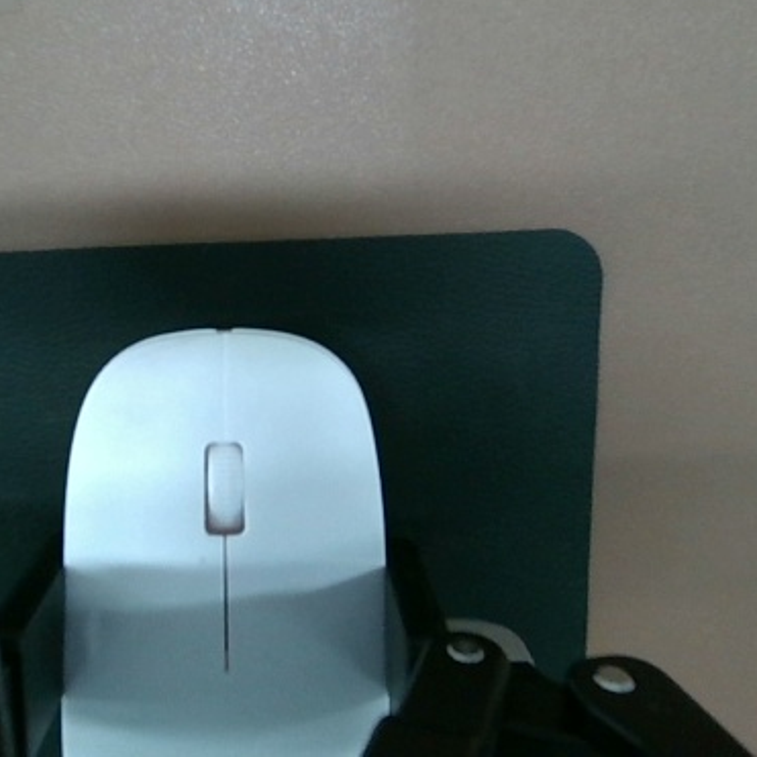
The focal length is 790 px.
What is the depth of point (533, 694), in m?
0.11
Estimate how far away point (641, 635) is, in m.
0.19
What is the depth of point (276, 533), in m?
0.14
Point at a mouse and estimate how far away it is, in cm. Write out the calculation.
Location: (225, 533)
Endpoints: (64, 542), (384, 542)
Apparent size = 384 − 64 = 320 px
Real size ≈ 5.6 cm
Distance = focal length × real size ÷ apparent size = 790 × 5.6 ÷ 320 = 13.8 cm
